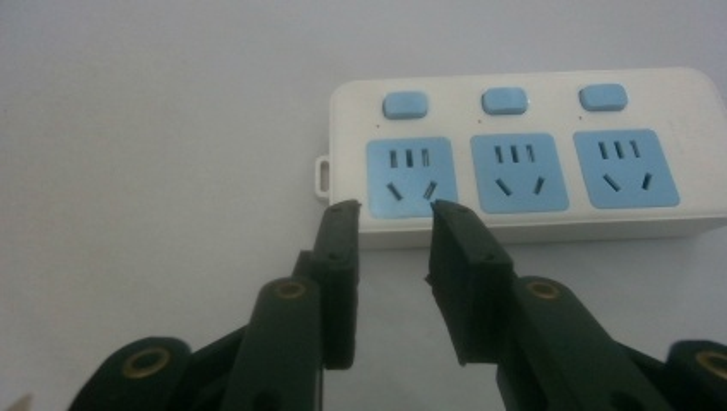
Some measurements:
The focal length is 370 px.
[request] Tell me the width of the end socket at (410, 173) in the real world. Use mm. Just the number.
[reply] 34
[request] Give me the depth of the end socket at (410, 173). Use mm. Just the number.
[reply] 148
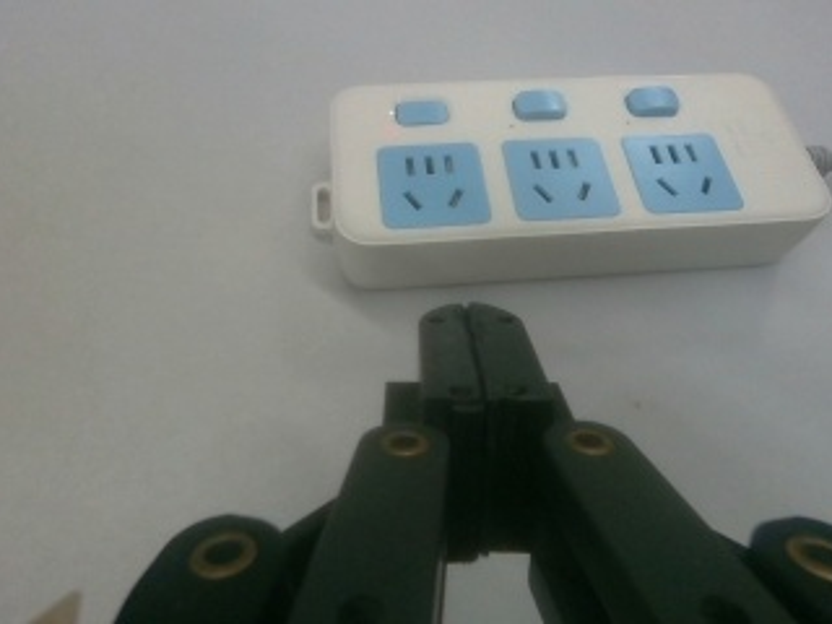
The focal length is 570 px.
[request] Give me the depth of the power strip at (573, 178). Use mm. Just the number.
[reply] 187
